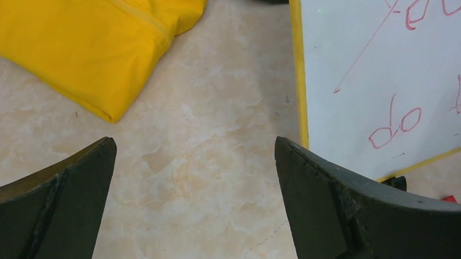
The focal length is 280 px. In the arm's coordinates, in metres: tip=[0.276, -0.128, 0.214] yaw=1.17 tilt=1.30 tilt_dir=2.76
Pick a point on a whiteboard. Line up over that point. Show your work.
Whiteboard: pixel (380, 0)
Going straight down, the gripper lands at: (206, 195)
Offset right in the image ≈ 0.132 m
Offset up in the image ≈ 0.107 m
Image right, in the arm's axes = (cos(yaw), sin(yaw)) = (cos(1.17), sin(1.17)) = (0.390, 0.921)
Image up, in the arm's axes = (-sin(yaw), cos(yaw)) = (-0.921, 0.390)
Move = offset right · image right + offset up · image up = 0.132 · (0.390, 0.921) + 0.107 · (-0.921, 0.390) = (-0.047, 0.163) m
Target = tip + move = (0.276, -0.128) + (-0.047, 0.163) = (0.229, 0.035) m
Length of the move = √((-0.047)² + 0.163²) = 0.170 m
Already lined up (within 0.02 m)? 0.170 ≥ 0.02, so no
